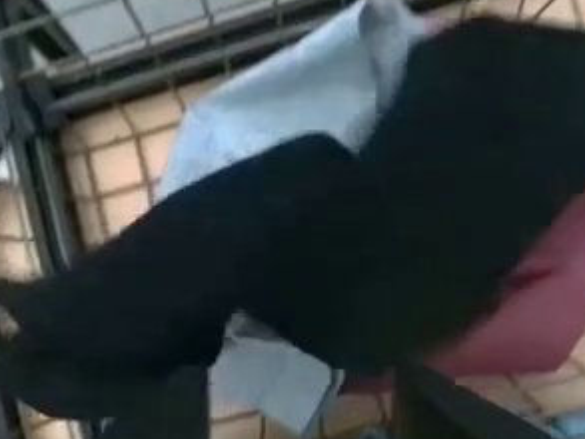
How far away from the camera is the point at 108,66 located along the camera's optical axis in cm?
31.9

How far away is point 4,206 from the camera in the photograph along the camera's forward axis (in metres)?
0.316

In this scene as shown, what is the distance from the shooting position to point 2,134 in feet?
0.992

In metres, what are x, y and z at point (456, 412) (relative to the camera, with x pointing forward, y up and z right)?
(0.085, -0.025, 0.021)

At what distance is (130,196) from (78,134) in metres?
0.043

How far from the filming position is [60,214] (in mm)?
310

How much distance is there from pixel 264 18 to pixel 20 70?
11.8 centimetres

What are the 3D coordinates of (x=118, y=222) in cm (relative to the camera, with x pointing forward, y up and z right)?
(32.7, -0.2, -9.0)

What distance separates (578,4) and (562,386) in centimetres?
18.1

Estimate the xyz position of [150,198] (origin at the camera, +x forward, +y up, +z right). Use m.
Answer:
(0.329, 0.011, -0.073)

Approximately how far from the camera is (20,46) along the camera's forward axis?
293mm

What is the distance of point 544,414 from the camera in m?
0.301

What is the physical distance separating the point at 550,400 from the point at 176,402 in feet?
0.857

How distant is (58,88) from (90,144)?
32 millimetres

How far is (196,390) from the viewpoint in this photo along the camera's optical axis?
9.1 centimetres

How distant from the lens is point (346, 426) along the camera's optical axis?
0.303 m

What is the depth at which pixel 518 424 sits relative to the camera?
8.1cm

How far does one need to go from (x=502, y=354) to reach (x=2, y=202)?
0.804 ft
